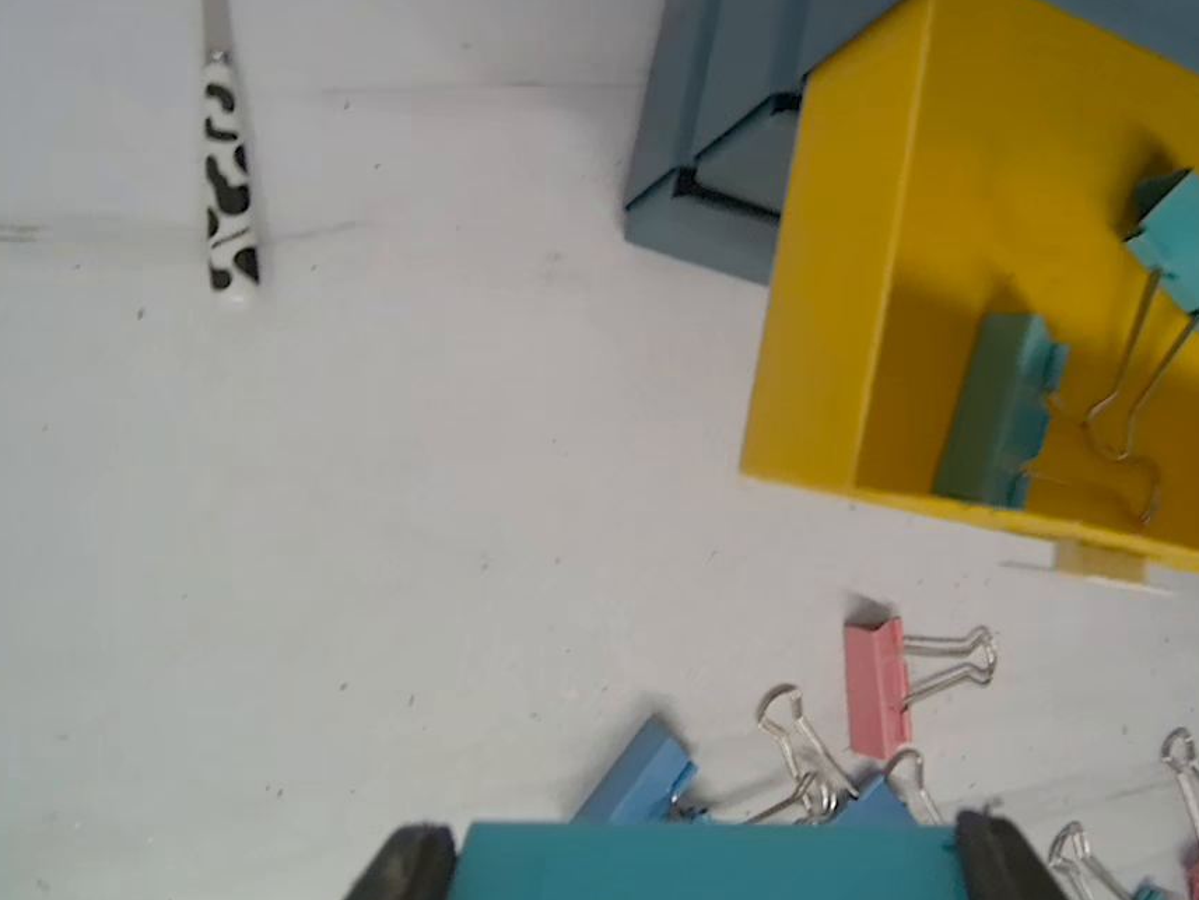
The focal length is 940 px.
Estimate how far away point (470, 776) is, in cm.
34.8
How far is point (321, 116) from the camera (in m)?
0.35
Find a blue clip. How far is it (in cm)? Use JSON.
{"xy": [649, 771], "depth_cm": 35.9}
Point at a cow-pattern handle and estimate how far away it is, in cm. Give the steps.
Pixel: (230, 177)
Opposite edges: (219, 56), (236, 299)
Span in the image = sqrt((236 - 219)^2 + (299 - 56)^2) = 244 px
Physical span ≈ 8.1 cm
Distance from the camera = focal length * physical span / span in the image = 940 * 8.1 / 244 = 31.2 cm
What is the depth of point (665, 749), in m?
0.36
